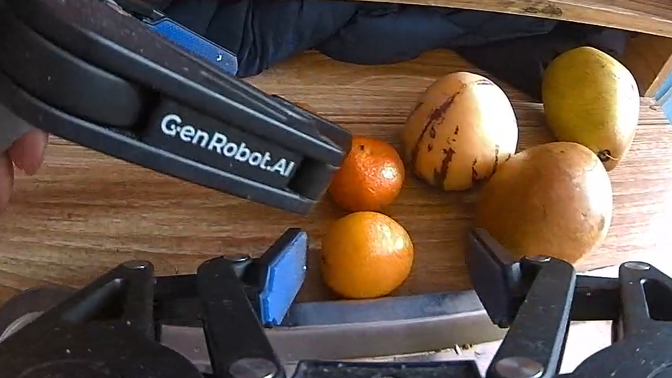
Looking at the gripper camera image, is the striped melon-like fruit at (x=460, y=130) wider than 20 mm? Answer yes or no. yes
Toward which side of the frame must the yellow fruit at (x=589, y=92) be moved to get to the striped melon-like fruit at (x=460, y=130)? Say left or right. left
